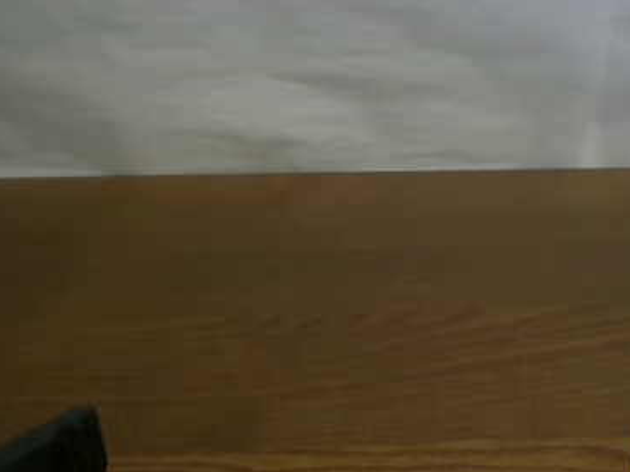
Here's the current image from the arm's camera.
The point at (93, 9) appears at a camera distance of 57.4 cm.
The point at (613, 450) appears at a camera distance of 29.3 cm.
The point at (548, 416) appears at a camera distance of 31.7 cm.
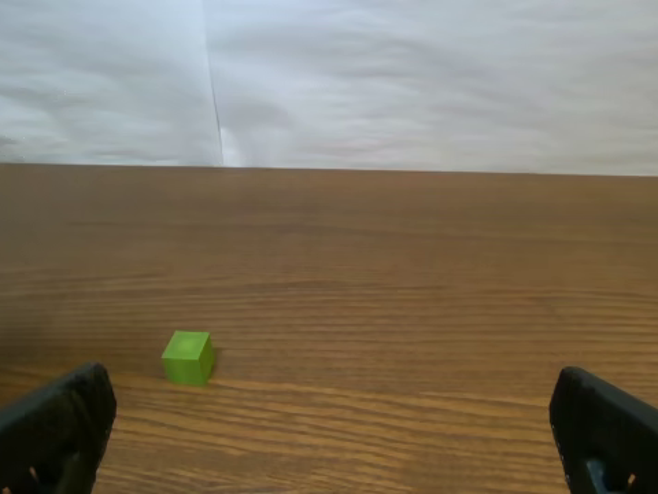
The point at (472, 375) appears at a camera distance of 31.8 cm.
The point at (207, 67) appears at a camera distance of 58.2 cm.
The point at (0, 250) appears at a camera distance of 47.4 cm.
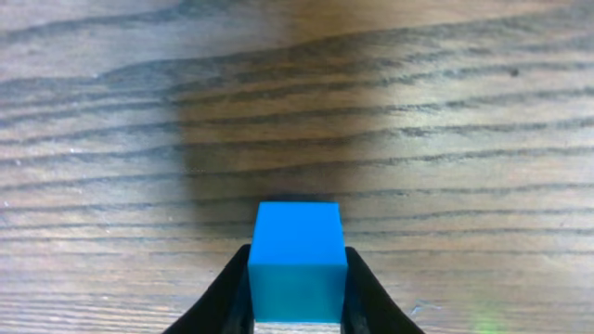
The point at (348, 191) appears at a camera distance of 9.6 cm.
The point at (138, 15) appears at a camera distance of 7.3 cm.
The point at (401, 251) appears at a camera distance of 10.9 cm.
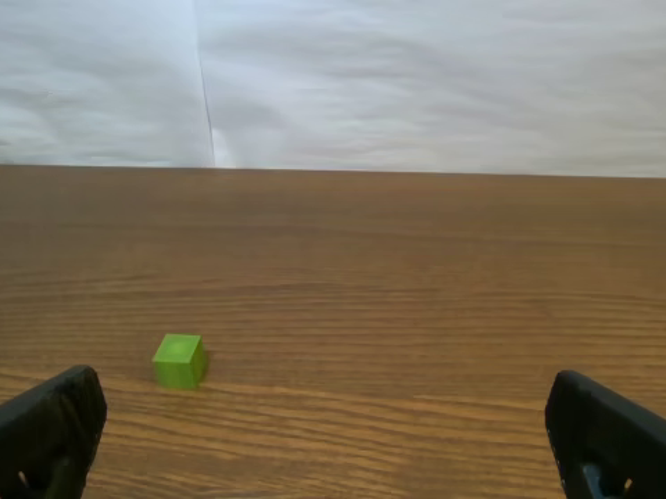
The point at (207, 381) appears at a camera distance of 31.9 cm.
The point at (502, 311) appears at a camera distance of 38.1 cm.
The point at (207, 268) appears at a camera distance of 43.9 cm.
